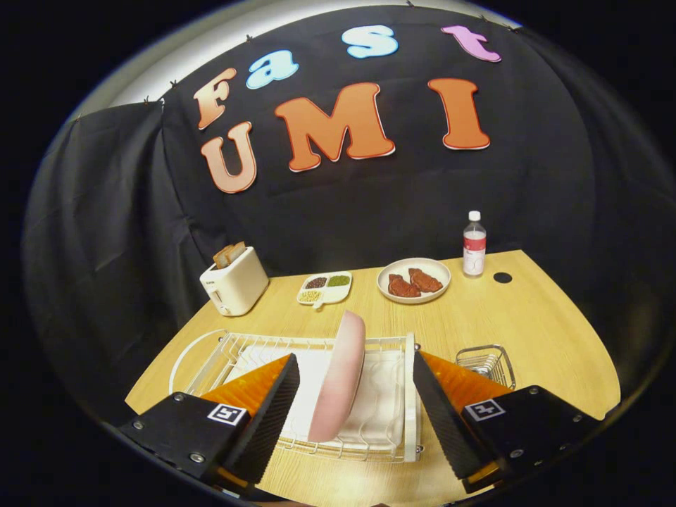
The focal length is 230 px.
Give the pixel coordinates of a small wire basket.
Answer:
(486,362)

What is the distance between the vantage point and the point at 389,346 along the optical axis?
14.95 inches

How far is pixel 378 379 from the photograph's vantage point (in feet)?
1.051

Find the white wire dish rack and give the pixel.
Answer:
(216, 356)

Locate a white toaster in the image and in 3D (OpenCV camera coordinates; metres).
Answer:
[235, 280], at (-0.285, 0.083, 0.592)

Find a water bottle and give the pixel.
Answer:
(474, 243)

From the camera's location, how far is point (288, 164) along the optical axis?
28.35 inches

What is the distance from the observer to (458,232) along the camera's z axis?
2.181ft

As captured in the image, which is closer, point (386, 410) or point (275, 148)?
point (386, 410)

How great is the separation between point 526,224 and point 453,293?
42.4 cm

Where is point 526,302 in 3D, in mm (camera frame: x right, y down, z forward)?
(415, 121, 374)

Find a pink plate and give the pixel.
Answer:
(340, 379)

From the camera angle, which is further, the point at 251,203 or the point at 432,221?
the point at 251,203

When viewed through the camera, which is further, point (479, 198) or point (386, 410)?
point (479, 198)

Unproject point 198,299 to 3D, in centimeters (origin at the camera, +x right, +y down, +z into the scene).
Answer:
(-66.7, 24.1, 93.0)

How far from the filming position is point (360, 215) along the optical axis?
2.410 ft

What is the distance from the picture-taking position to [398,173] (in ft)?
2.099

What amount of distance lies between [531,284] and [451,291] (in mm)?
221

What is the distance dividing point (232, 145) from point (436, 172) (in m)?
0.743

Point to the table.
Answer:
(551,332)

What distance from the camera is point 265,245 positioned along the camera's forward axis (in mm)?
908

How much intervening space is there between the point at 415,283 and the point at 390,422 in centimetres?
39.2

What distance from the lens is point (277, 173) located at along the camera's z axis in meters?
0.748
